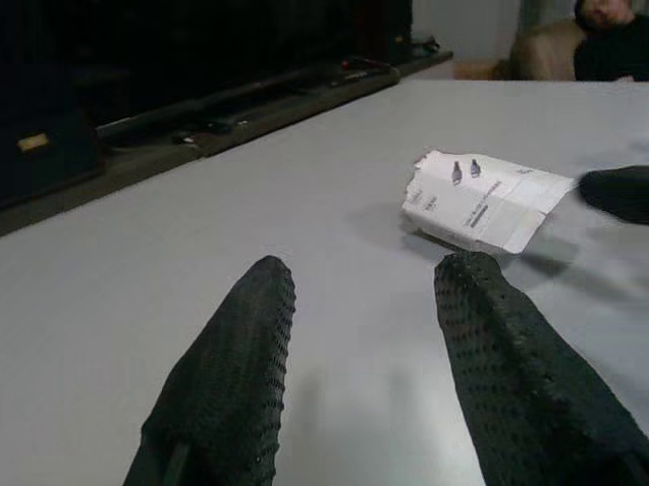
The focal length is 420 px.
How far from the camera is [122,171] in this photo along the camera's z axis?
93.2 cm

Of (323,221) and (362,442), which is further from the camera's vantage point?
(323,221)

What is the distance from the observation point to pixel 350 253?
34.5cm

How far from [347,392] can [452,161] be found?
21.7 centimetres

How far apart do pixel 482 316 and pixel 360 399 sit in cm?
16.0

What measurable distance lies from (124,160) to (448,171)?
886 mm

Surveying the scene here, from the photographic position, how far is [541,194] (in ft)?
0.971

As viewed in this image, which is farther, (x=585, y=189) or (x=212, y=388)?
(x=585, y=189)

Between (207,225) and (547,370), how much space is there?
1.305ft

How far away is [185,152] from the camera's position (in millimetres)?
1020

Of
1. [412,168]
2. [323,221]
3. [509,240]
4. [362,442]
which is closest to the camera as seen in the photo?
[362,442]

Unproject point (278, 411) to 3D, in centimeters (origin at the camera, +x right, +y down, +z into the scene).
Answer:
(-0.9, 3.1, 7.7)

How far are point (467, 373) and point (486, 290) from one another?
0.019m

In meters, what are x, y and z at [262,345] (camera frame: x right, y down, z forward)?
(-0.010, 0.017, 0.069)

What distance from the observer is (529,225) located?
282 mm

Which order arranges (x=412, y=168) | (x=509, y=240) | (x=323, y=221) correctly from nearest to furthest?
(x=509, y=240) < (x=323, y=221) < (x=412, y=168)

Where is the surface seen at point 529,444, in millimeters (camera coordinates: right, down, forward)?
(30, 29, 60)

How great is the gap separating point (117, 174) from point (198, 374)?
3.220 ft

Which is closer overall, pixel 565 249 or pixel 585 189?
pixel 585 189

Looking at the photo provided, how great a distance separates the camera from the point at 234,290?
83mm

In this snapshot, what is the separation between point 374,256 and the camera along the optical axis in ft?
1.104

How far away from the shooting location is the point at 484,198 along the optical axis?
0.311 meters

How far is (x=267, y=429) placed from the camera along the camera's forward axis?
0.068 m
